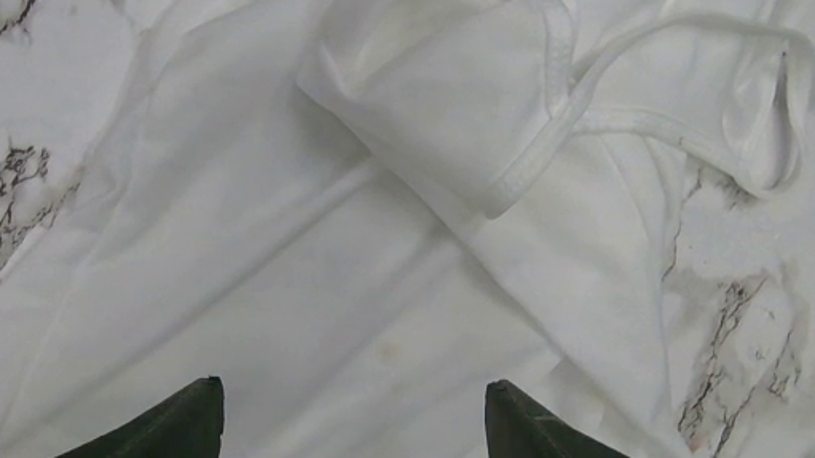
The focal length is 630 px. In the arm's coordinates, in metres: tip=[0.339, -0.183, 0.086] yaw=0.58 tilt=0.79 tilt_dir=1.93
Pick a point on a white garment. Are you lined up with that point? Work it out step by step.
White garment: pixel (539, 75)
Spot straight below the gripper: (318, 350)
Error right in the image ≈ 0.056 m
Error up in the image ≈ 0.082 m
Image right, in the arm's axes = (cos(yaw), sin(yaw)) = (cos(0.58), sin(0.58)) = (0.836, 0.548)
Image up, in the arm's axes = (-sin(yaw), cos(yaw)) = (-0.548, 0.836)
Move = error right × image right + error up × image up = 0.056 × (0.836, 0.548) + 0.082 × (-0.548, 0.836) = (0.002, 0.099) m
Goal = tip + move = (0.339, -0.183) + (0.002, 0.099) = (0.341, -0.084) m
Length of the move = √(0.002² + 0.099²) = 0.099 m
Lined up (within 0.02 m)? 0.099 ≥ 0.02, so no
